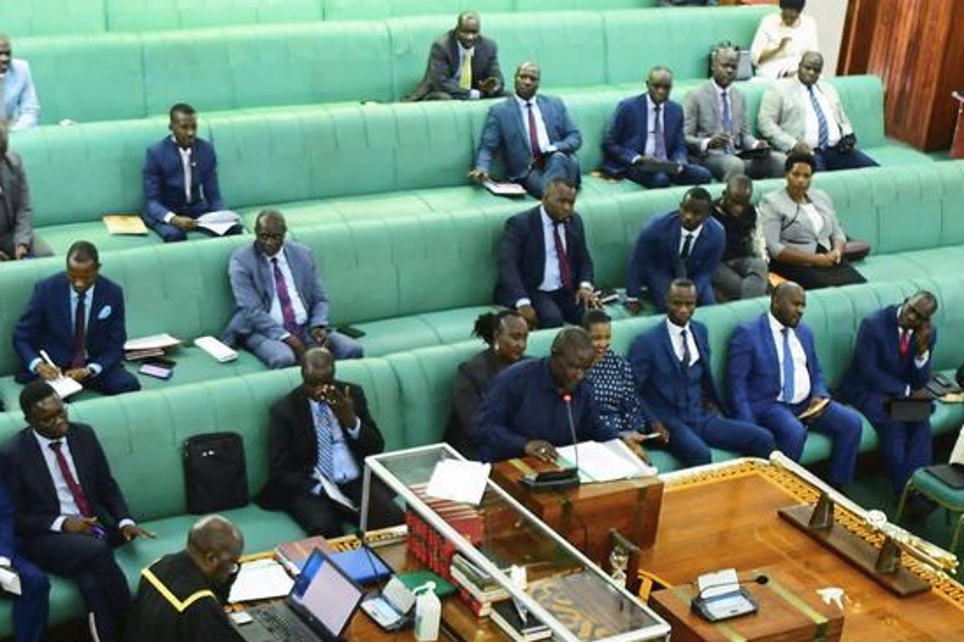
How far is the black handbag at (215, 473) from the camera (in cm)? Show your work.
Edges: (215, 431), (215, 512)
Actual size ≈ 36.8 cm
Apparent size = 512 - 431 = 81 px
Focal length ≈ 1710 px
Distance from the camera = focal length × actual size / apparent size = 1710 × 36.8 / 81 = 776.9 cm
